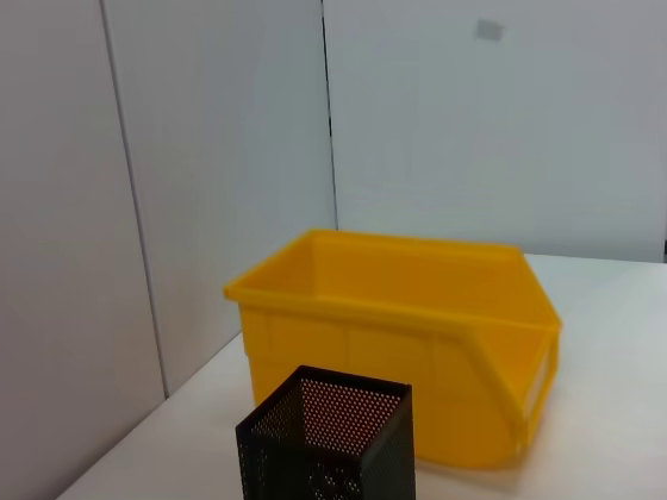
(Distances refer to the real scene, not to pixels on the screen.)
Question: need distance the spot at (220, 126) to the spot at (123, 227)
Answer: 6.6 in.

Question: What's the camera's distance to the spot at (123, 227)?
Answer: 21.8 in.

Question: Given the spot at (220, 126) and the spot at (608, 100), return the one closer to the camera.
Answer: The spot at (220, 126).

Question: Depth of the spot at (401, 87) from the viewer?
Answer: 35.3 in.

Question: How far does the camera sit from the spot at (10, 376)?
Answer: 18.2 in.

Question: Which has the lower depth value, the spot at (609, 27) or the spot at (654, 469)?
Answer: The spot at (654, 469).

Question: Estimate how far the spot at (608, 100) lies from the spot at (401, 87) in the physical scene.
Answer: 9.4 in.

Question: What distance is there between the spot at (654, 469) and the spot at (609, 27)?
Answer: 19.9 in.

